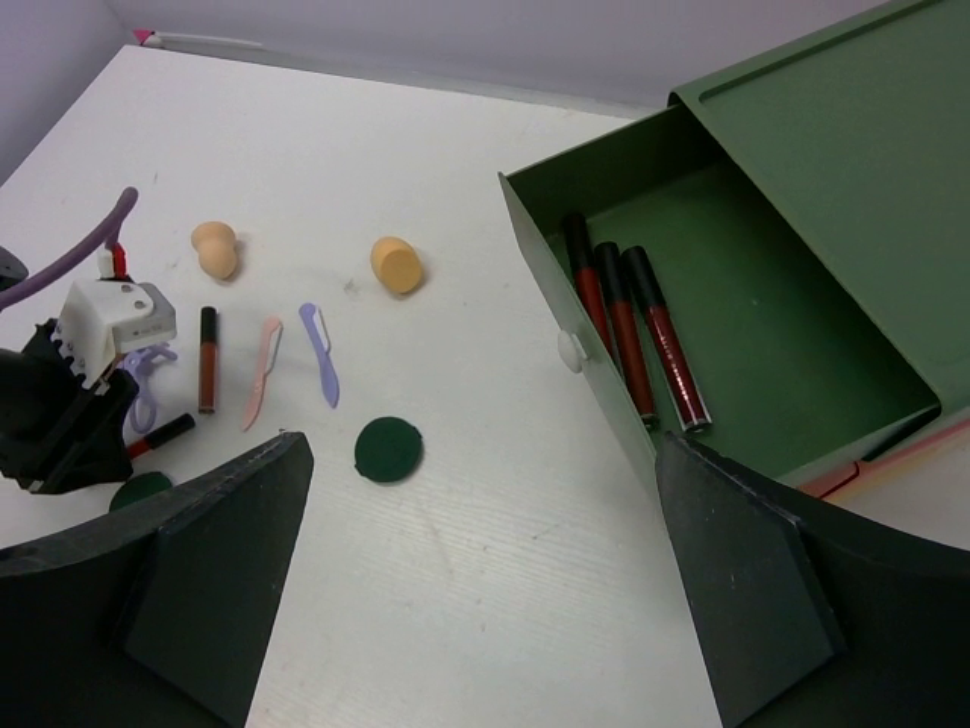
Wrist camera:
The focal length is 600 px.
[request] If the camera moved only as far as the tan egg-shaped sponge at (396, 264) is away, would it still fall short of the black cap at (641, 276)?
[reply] No.
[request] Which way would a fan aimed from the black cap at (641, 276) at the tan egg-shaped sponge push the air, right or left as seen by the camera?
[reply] Left.
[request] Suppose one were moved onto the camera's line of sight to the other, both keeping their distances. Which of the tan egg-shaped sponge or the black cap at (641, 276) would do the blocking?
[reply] The black cap.
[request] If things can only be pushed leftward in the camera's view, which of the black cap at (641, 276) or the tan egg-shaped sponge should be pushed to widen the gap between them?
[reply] The tan egg-shaped sponge.
